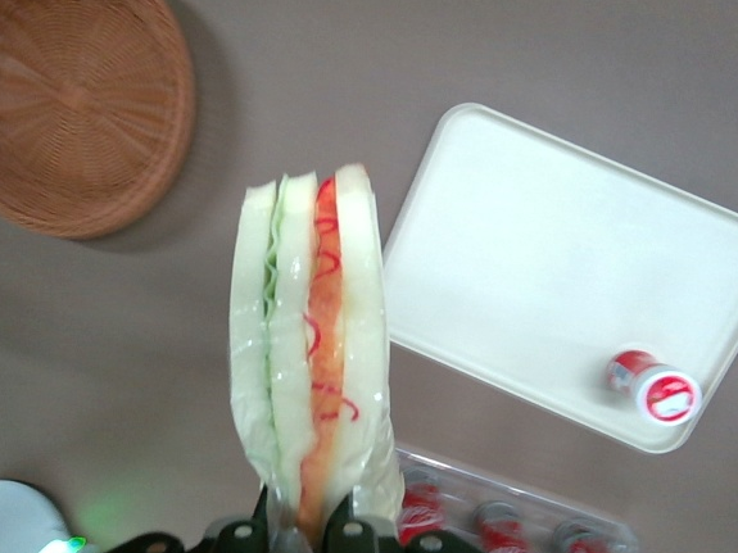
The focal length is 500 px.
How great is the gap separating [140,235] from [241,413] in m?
0.504

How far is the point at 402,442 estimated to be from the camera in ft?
1.858

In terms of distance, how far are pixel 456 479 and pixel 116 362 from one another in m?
0.427

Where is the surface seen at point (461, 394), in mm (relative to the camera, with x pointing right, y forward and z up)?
(103, 552, -132)

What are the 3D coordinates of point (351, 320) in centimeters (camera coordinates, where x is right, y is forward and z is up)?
(-0.5, 13.6, -1.2)

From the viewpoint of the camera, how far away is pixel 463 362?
0.545m

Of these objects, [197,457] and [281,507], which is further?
[197,457]

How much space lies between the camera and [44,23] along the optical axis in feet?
1.782

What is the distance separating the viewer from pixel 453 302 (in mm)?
540

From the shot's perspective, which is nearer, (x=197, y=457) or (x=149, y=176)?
(x=149, y=176)

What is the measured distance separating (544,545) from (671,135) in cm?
46.4

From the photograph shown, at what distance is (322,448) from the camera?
128mm

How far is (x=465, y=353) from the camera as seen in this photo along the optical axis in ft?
1.786

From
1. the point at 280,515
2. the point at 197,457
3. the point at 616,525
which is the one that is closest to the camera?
the point at 280,515

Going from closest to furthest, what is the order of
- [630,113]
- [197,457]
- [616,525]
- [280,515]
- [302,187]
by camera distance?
[280,515]
[302,187]
[630,113]
[616,525]
[197,457]

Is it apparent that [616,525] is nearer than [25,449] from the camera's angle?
Yes

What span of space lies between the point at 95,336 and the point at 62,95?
27.5 cm

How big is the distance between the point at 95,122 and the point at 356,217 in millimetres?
523

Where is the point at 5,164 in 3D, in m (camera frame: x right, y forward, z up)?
(-0.407, 0.563, 0.125)

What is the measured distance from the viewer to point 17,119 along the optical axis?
1.840 ft

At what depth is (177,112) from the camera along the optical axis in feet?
1.643

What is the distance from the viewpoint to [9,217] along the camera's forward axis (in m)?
0.532

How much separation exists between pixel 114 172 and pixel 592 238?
51.9 centimetres
